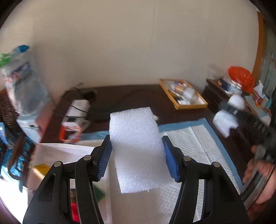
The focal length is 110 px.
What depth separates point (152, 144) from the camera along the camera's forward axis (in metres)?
0.108

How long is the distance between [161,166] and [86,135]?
314mm

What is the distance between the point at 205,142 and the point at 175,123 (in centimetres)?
14.5

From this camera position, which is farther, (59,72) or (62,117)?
(59,72)

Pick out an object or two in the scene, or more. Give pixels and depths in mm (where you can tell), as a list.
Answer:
- white box (57, 154): 254 mm
- dark table (134, 98): 533 mm
- red bag (241, 77)
- large water bottle (22, 86)
- white foam block (136, 146): 105 mm

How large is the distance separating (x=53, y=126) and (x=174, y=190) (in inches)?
19.52

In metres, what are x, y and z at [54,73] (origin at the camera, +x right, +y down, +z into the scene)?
(-0.534, -0.255, 0.507)

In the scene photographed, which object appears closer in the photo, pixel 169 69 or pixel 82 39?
pixel 82 39

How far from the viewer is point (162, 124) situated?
40.4 centimetres

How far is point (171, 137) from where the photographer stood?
0.354 m

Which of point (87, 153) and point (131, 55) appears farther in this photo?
point (131, 55)

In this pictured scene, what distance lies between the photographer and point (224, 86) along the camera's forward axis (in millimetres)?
599

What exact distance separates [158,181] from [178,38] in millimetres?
720

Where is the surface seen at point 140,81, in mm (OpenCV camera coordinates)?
(27, -203, 677)

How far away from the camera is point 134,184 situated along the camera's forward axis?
0.089 metres

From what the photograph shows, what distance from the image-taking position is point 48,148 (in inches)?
9.78

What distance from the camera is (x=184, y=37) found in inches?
19.91

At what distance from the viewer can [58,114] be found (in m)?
0.407
